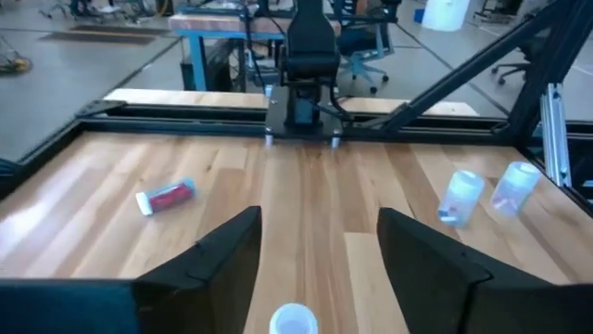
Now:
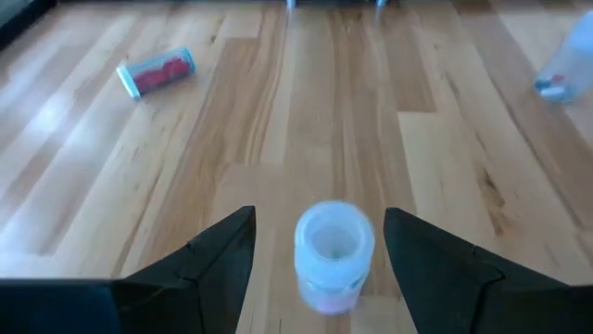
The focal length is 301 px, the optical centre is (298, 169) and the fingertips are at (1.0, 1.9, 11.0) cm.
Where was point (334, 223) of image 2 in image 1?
[294, 318]
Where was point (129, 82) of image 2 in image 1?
[145, 204]
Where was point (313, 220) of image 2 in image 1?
[281, 314]
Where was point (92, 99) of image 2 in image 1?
[111, 216]
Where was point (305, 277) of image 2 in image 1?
out of view
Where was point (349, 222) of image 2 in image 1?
[303, 318]
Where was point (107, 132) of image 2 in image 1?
[123, 244]
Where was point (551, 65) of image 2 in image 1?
[446, 201]
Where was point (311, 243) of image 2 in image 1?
[279, 331]
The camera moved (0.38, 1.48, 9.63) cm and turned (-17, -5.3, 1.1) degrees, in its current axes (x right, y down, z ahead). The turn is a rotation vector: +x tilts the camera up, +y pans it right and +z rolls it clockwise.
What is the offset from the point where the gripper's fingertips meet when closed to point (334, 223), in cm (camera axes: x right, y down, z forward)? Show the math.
In image 1: (294, 318)
Lens distortion: small
With the camera's turn undone = (294, 318) rotated by (17, 5.3, -1.1) degrees = (323, 219)
Shift in x = 323 - 334 = -11 px
Pixels from centre = 323 - 298 = 25 px
Depth = (focal length * move right - pixels from centre * move ahead) / shift = (301 * 0.38 - 25 * 9.63) / (-11) = (114.38 - 240.75) / (-11) = -126.37 / (-11) = 11.5 cm
Right of the camera = (x - centre x) * depth / focal length = (334 - 298) * 11.5 / 301 = 1.4 cm
Down from the camera = (y - centre y) * depth / focal length = (223 - 169) * 11.5 / 301 = 2.1 cm
From the fingertips = (right, down, depth) - fingertips = (1.4, 2.1, 11.5) - (1.0, 1.9, 11.0) = (0.4, 0.2, 0.5) cm
Between the fingers? yes
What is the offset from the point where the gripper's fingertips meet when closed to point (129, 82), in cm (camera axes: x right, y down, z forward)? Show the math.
In image 1: (145, 204)
Lens distortion: small
With the camera's turn undone = (145, 204) rotated by (17, 5.3, -1.1) degrees = (177, 117)
Shift in x = 177 - 129 = 48 px
Pixels from centre = 177 - 298 = -121 px
Depth = (focal length * move right - pixels from centre * move ahead) / shift = (301 * 0.38 - (-121) * 9.63) / 48 = (114.38 - (-1165.23)) / 48 = 1279.61 / 48 = 26.7 cm
Right of the camera ≈ -15.2 cm
Down from the camera ≈ -7.8 cm
From the fingertips = (right, down, depth) - fingertips = (-15.2, -7.8, 26.7) - (1.0, 1.9, 11.0) = (-16.2, -9.7, 15.7) cm
Between the fingers? no
